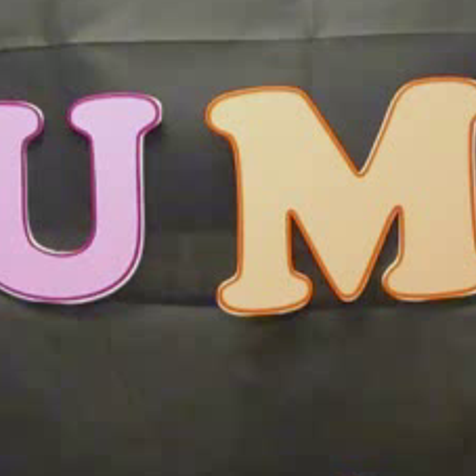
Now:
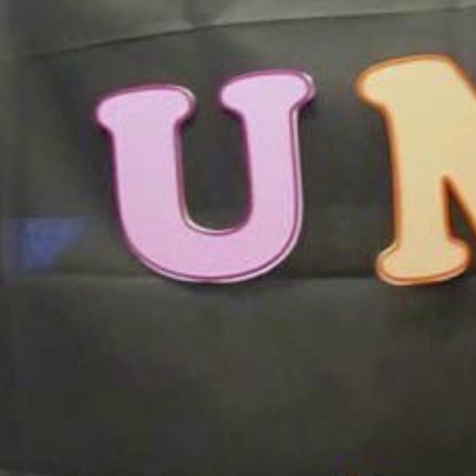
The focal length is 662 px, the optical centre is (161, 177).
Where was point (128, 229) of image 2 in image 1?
out of view
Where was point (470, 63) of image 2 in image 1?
[324, 96]
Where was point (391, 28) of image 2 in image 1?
[248, 55]
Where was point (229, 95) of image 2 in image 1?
[79, 115]
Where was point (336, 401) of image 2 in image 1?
[171, 429]
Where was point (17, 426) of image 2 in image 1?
out of view
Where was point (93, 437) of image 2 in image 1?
out of view
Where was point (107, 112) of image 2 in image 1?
out of view
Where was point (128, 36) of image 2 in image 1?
out of view
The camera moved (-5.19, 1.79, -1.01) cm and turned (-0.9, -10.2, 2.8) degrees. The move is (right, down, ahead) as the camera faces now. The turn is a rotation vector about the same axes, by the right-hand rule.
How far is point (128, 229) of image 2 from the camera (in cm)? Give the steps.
Same point in image 1: out of view, so can't triangulate
Depth ≈ 87.5 cm
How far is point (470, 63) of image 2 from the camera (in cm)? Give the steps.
Same point in image 1: (324, 96)
Lens distortion: too large to triangulate
Depth ≈ 72.7 cm
